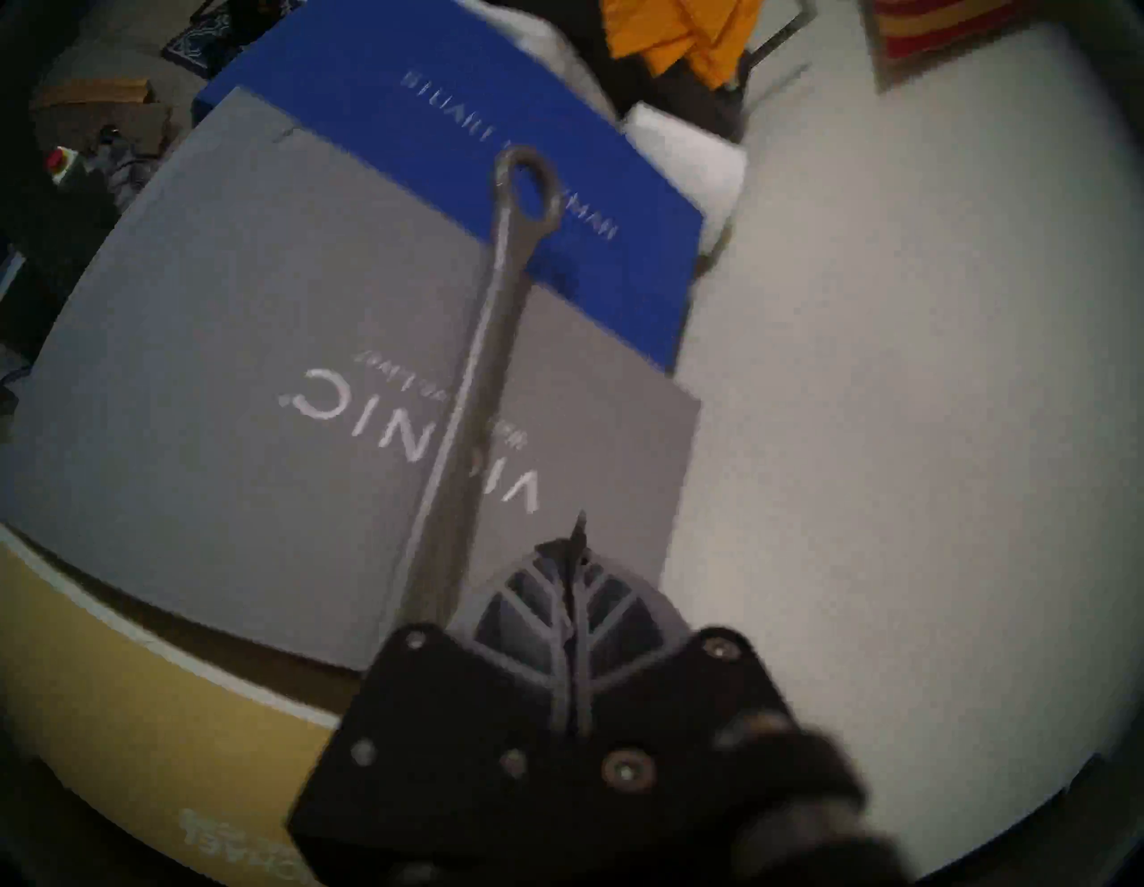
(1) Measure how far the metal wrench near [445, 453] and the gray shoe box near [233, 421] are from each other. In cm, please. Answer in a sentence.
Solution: In the real scene, the metal wrench near [445, 453] and the gray shoe box near [233, 421] are separated by 7.2 centimetres, point to point.
